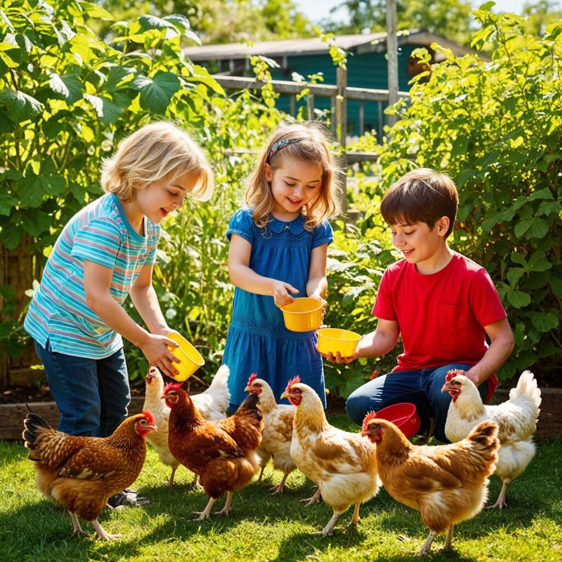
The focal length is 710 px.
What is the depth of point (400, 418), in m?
3.449
